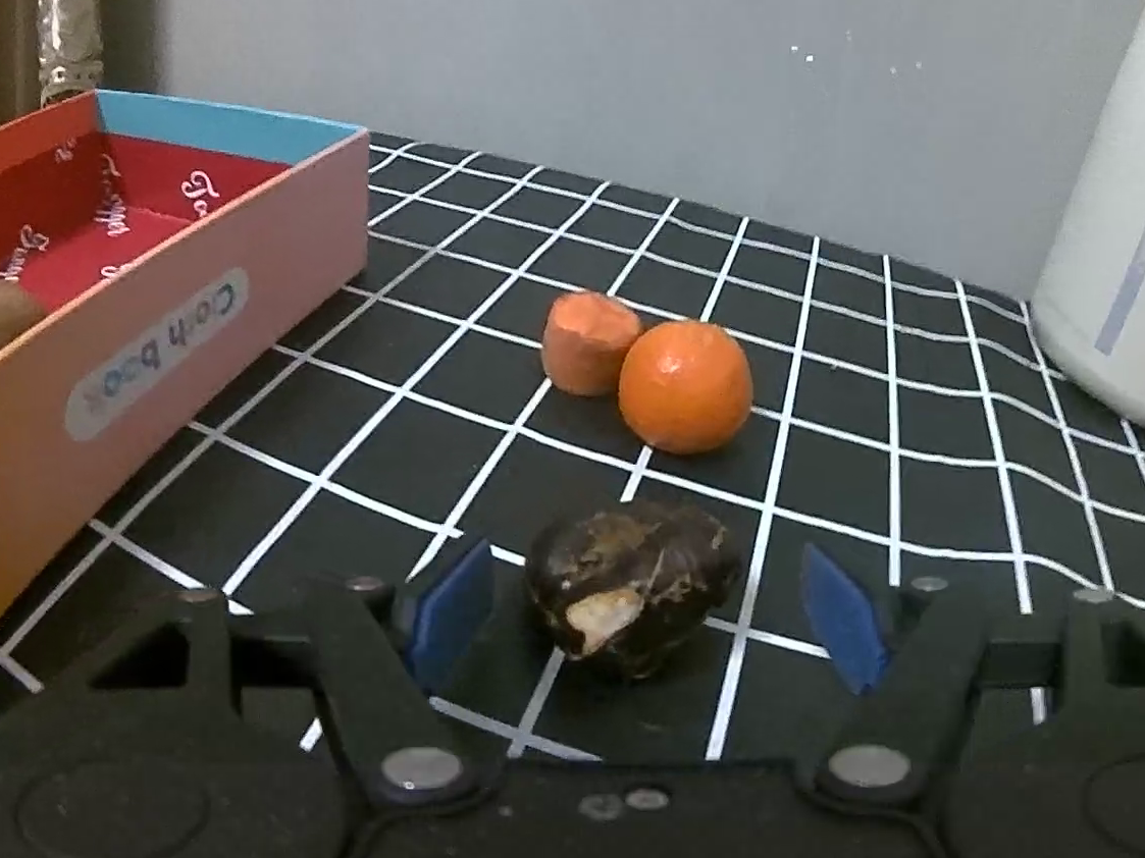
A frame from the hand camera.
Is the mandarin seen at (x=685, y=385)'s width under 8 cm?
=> yes
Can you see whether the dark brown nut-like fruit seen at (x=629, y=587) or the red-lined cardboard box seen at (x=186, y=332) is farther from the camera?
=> the red-lined cardboard box
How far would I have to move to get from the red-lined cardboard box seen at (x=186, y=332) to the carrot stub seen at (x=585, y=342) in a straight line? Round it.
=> 12 cm
